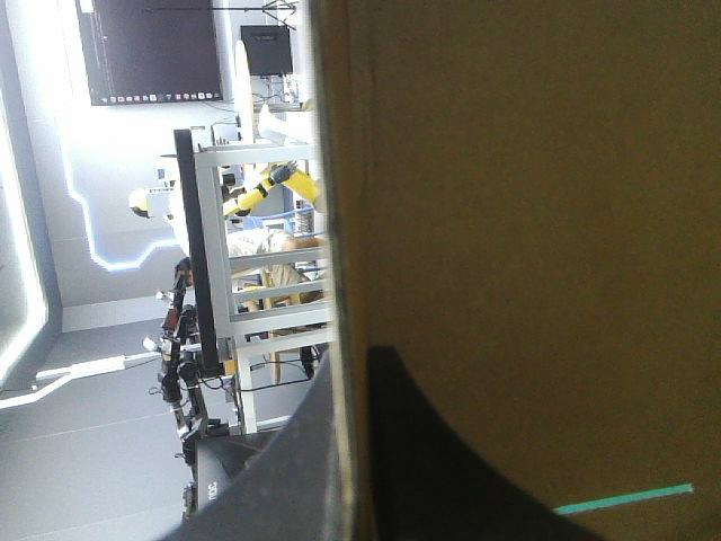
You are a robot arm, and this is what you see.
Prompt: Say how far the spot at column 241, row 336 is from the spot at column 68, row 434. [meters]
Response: 2.65 m

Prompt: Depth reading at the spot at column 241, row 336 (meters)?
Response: 2.00 m

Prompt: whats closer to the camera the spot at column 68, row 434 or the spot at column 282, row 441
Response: The spot at column 282, row 441

